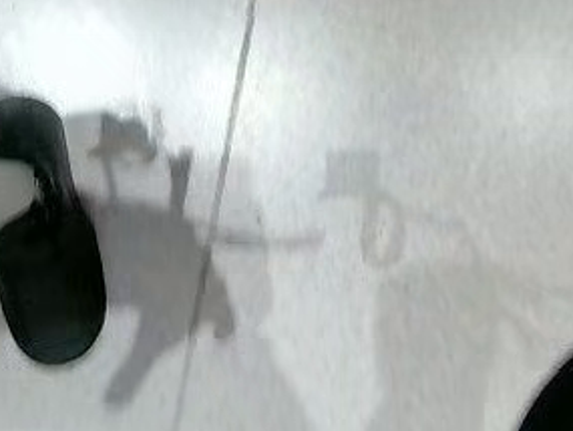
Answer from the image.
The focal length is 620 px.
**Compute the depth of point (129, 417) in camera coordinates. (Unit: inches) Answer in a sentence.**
The range from the camera to point (129, 417) is 10.0 in.

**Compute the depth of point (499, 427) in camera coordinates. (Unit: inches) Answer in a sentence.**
The range from the camera to point (499, 427) is 10.0 in.

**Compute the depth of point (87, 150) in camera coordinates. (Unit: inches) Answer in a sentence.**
The range from the camera to point (87, 150) is 9.1 in.

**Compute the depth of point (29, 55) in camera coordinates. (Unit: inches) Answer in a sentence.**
The range from the camera to point (29, 55) is 8.9 in.

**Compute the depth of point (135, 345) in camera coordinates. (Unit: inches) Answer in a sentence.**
The range from the camera to point (135, 345) is 9.8 in.

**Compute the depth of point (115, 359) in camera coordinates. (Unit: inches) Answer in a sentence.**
The range from the camera to point (115, 359) is 9.8 in.

